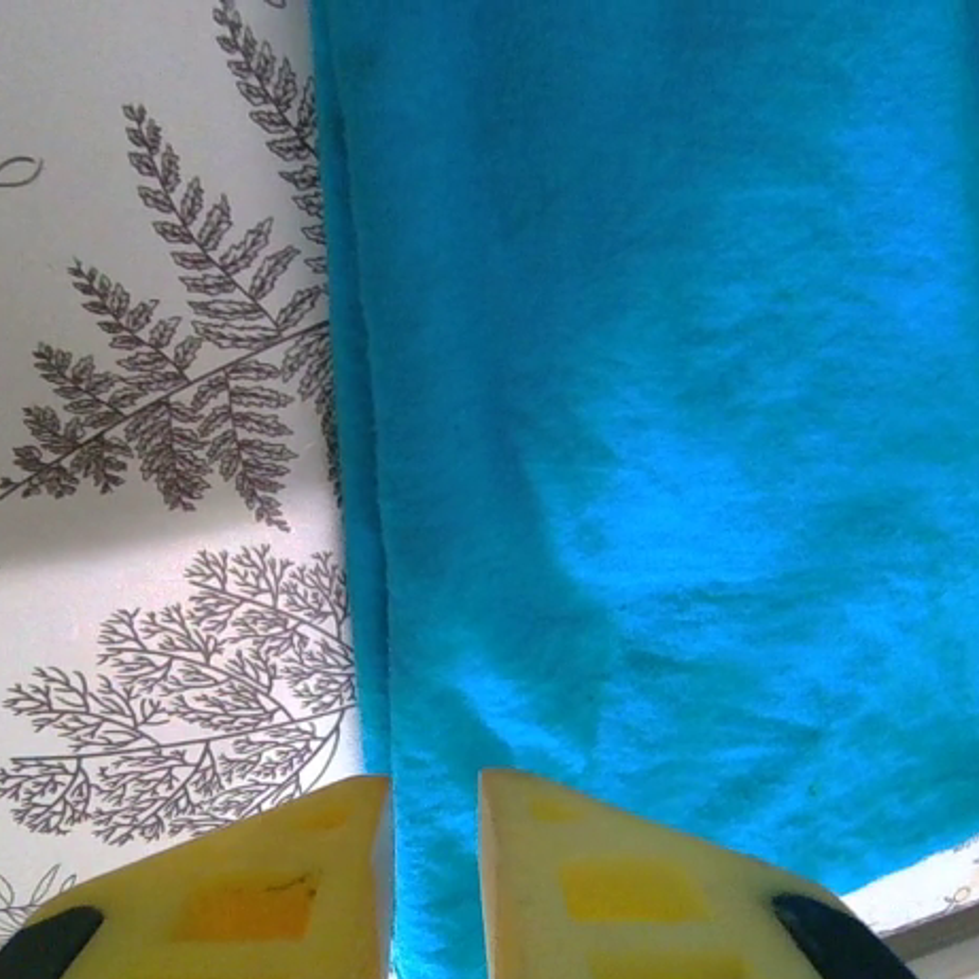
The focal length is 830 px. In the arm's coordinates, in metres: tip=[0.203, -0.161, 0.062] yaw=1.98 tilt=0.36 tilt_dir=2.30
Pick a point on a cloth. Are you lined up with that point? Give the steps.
Cloth: at (714, 296)
Going straight down, the gripper lands at: (332, 623)
Gap right in the image ≈ 0.059 m
Gap up in the image ≈ 0.052 m
Image right, in the arm's axes = (cos(yaw), sin(yaw)) = (cos(1.98), sin(1.98)) = (-0.398, 0.917)
Image up, in the arm's axes = (-sin(yaw), cos(yaw)) = (-0.917, -0.398)
Move = gap right × image right + gap up × image up = 0.059 × (-0.398, 0.917) + 0.052 × (-0.917, -0.398) = (-0.071, 0.033) m
New position = tip + move = (0.203, -0.161) + (-0.071, 0.033) = (0.132, -0.128) m
Distance to move = √((-0.071)² + 0.033²) = 0.078 m
Lined up (within 0.02 m)? 0.078 ≥ 0.02, so no
